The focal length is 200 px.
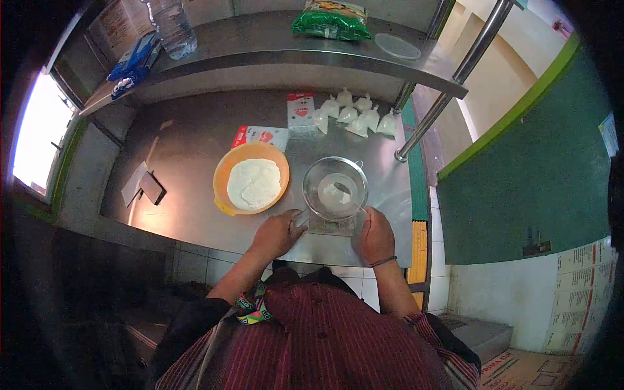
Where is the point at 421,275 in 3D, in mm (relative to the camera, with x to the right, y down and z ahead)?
(778, 571, 1295)

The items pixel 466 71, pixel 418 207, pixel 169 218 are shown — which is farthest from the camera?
pixel 418 207

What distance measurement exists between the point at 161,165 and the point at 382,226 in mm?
866

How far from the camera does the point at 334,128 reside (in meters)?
0.718

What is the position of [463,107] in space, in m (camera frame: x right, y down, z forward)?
(1.224, -0.785, 1.220)

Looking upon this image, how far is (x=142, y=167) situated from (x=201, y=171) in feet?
1.085

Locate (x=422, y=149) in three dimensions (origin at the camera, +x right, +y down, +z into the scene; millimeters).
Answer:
(955, -473, 1625)

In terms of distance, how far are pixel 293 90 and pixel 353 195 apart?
49.5 centimetres

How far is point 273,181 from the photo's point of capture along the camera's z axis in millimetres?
643

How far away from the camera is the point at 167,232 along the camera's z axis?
58.8cm

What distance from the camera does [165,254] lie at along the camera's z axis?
1.075 metres

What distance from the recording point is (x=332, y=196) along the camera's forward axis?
562 millimetres

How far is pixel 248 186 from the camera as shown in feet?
1.949

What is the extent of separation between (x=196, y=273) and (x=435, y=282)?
184.7 centimetres

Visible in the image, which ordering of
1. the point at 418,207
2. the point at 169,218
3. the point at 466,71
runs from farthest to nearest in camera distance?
the point at 418,207
the point at 169,218
the point at 466,71

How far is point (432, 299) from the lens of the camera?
1.235 metres

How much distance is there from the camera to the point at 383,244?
42.9cm

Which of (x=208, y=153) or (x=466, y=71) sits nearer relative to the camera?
(x=466, y=71)

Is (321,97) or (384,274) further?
(321,97)

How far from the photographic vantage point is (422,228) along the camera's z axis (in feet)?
4.631

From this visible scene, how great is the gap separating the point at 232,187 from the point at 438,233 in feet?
4.919

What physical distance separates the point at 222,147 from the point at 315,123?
36.6 cm

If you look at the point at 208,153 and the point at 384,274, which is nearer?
the point at 384,274
